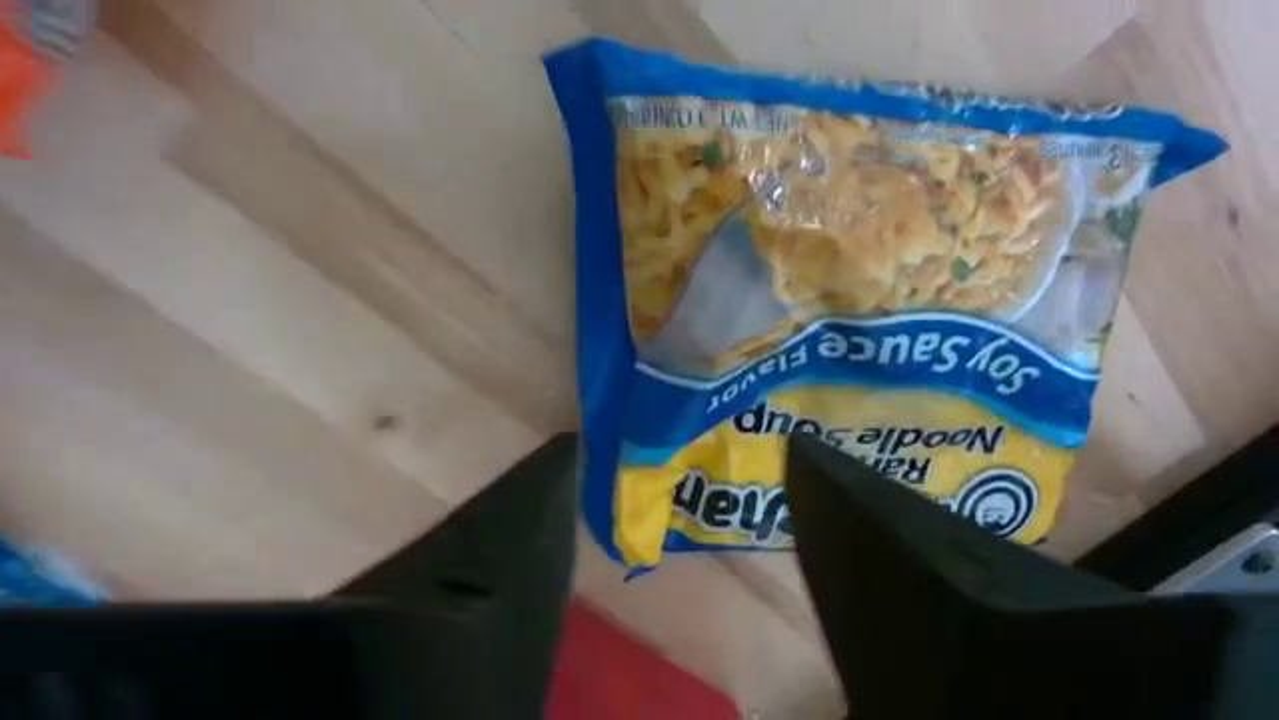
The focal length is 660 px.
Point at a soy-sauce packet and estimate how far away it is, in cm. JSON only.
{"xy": [860, 301], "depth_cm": 13.0}
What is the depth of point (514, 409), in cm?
17.3
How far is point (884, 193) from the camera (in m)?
0.127
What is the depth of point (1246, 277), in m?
0.182
